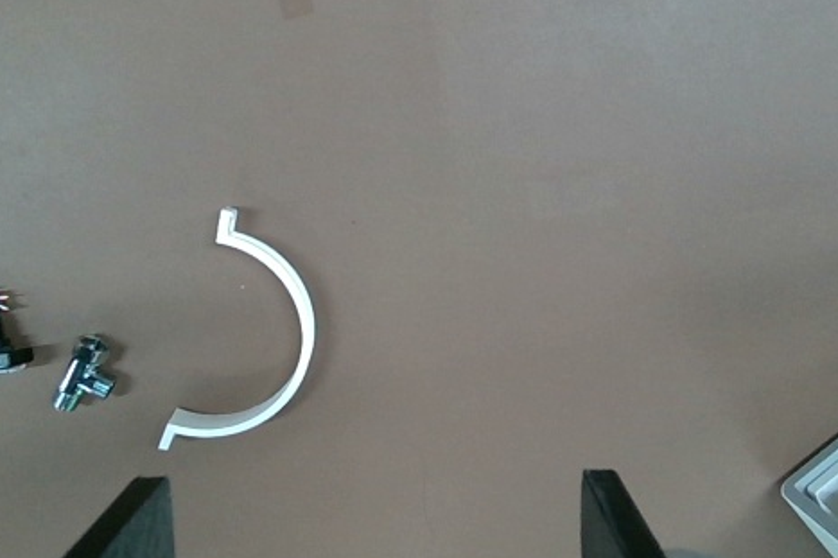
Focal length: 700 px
(1) How far do I shift left or right to line up with the white curved clip (mm)? A rough figure will do. Write numbers in words.
Solution: left one hundred seventy-two millimetres
(2) fingertips to the white curved clip, forward component along the approach axis only (mm)? A rough figure will do. Write numbers in words.
Solution: three hundred sixty-five millimetres
